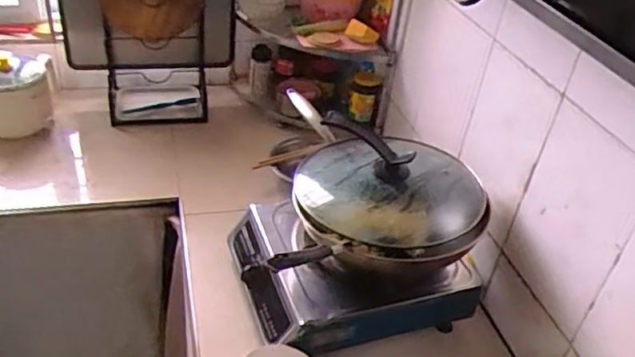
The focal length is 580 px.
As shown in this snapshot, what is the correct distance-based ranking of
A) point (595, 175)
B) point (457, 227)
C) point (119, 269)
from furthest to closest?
point (119, 269) → point (457, 227) → point (595, 175)

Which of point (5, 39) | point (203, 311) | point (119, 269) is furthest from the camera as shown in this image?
point (5, 39)

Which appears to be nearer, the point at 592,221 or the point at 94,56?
the point at 592,221

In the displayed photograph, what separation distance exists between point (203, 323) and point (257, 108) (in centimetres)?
65.1

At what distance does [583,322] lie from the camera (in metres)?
0.819

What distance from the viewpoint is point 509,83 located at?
965 mm

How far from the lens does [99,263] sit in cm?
131.9

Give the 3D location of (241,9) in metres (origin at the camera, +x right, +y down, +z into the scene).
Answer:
(-0.201, -0.445, 1.523)

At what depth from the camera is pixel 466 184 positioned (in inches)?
38.42

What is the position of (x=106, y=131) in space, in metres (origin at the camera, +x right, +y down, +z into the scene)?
(-0.516, -0.115, 1.411)

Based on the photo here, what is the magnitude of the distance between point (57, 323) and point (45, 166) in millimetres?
388

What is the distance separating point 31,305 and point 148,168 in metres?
0.443

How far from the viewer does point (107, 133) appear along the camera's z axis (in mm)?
1395

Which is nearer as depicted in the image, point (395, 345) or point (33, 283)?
point (395, 345)

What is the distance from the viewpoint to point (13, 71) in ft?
4.296

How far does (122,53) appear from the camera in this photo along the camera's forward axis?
145.3 cm

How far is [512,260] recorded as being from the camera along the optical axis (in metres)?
0.985

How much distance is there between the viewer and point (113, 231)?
1.256 metres

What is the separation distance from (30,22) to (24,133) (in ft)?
1.106

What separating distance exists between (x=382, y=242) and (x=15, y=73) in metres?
0.960

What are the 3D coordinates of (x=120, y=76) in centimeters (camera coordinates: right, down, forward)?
(-53.0, -27.5, 154.9)

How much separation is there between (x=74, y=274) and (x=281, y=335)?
2.193 ft

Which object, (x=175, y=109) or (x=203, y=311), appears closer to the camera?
(x=203, y=311)
